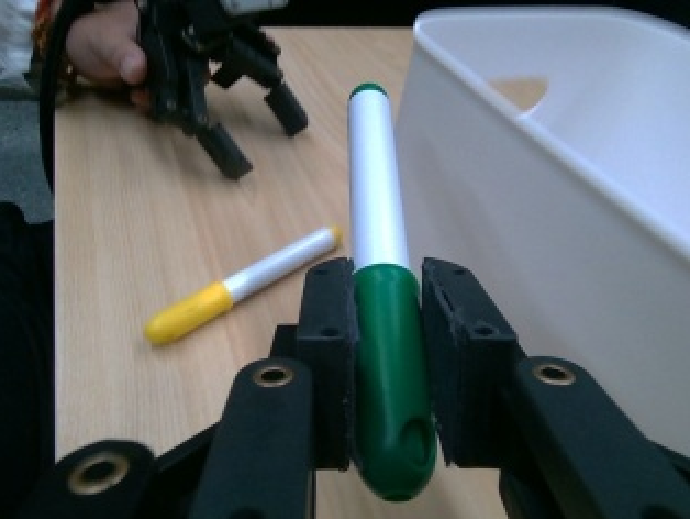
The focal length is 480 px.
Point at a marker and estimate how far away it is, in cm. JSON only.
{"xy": [216, 300], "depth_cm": 25.8}
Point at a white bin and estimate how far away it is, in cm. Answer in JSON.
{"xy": [616, 199], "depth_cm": 13.8}
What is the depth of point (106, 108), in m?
0.396
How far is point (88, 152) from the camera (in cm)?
35.1
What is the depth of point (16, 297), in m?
0.322
